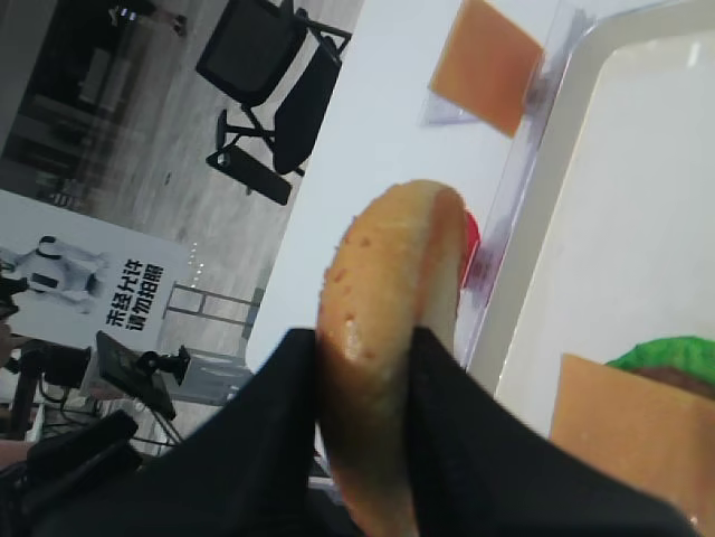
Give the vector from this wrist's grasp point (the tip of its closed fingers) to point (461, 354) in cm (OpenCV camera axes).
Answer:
(7.4, 4.9, 27.2)

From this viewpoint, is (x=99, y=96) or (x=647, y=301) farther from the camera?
(x=99, y=96)

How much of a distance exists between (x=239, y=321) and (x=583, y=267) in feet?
10.354

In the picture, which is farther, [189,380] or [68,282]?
[68,282]

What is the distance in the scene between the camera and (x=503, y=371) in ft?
1.261

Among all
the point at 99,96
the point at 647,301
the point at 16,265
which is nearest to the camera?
the point at 647,301

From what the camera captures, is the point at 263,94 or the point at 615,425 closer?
the point at 615,425

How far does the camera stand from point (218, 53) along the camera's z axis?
7.411 ft

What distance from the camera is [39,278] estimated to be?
8.735 feet

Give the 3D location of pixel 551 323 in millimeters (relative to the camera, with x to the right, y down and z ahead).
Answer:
(126, 48, 363)

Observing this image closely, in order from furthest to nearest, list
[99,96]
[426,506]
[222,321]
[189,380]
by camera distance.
1. [99,96]
2. [222,321]
3. [189,380]
4. [426,506]

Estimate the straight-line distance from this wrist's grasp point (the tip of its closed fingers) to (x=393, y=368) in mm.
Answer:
19

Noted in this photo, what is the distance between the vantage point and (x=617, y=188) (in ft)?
1.156

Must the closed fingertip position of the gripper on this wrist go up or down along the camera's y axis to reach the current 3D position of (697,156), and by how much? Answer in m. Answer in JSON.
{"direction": "up", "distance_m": 0.080}

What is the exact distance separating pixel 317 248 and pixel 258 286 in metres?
2.722

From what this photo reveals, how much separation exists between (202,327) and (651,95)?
149.67 inches

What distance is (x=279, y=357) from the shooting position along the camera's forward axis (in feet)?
0.332

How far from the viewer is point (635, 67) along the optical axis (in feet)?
1.219

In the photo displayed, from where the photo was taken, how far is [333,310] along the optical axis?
0.113 meters

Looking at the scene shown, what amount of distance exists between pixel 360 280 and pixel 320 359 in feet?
0.060

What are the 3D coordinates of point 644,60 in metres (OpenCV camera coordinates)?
(0.189, -0.127, 0.367)

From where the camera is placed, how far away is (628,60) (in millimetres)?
378

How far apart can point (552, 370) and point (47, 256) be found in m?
2.841

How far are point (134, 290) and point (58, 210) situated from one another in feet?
1.735

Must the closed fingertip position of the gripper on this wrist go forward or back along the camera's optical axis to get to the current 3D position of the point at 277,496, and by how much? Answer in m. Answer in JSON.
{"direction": "back", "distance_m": 0.053}

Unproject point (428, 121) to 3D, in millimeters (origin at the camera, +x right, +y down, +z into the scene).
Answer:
(70, -135, 568)

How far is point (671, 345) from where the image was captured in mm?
274
